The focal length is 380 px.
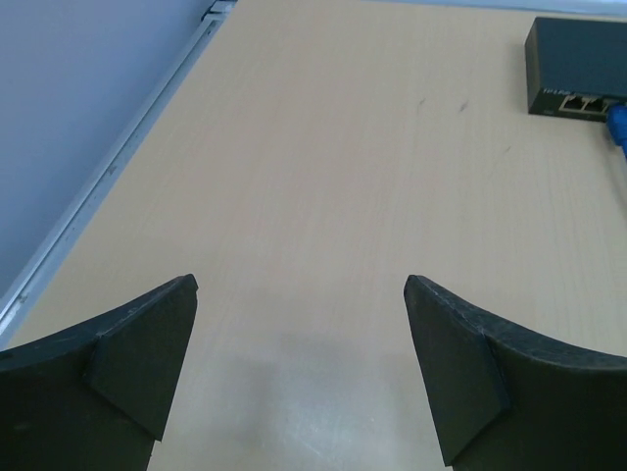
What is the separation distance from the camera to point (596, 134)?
11.12 inches

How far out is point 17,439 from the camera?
0.205ft

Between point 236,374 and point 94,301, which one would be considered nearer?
point 236,374

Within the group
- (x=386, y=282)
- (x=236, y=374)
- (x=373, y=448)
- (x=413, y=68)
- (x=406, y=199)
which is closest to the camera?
(x=373, y=448)

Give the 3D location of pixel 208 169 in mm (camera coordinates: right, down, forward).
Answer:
(-82, -55, 291)

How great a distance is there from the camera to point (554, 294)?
0.720 feet

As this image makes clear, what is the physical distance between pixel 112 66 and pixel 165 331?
32.6cm

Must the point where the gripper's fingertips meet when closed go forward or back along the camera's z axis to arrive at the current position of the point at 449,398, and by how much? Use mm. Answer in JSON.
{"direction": "back", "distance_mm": 43}

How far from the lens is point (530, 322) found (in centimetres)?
21.2

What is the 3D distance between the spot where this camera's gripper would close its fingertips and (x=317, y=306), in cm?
8.0

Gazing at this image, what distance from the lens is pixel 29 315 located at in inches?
9.27

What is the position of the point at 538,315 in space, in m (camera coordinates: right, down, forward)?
(0.125, 0.042, 0.214)

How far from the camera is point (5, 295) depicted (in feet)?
0.870

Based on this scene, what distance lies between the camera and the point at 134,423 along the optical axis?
0.327 ft

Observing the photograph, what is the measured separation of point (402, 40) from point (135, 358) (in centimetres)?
36.6

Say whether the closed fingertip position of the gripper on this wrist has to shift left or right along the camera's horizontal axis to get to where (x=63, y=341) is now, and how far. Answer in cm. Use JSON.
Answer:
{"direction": "left", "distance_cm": 5.0}

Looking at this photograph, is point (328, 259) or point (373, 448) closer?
point (373, 448)

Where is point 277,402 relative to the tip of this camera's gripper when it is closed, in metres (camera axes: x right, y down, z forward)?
(-0.014, 0.068, 0.049)

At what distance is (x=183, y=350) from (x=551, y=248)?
8.64 inches

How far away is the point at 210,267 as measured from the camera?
0.245m

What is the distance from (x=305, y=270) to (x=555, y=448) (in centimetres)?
18.3

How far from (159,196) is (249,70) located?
0.509 feet

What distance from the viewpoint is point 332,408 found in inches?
7.70

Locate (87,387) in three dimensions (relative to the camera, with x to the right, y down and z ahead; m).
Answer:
(-0.048, 0.030, 0.079)

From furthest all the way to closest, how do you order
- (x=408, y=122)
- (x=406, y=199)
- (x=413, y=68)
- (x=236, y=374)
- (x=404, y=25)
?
1. (x=404, y=25)
2. (x=413, y=68)
3. (x=408, y=122)
4. (x=406, y=199)
5. (x=236, y=374)

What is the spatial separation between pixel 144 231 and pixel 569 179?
296mm
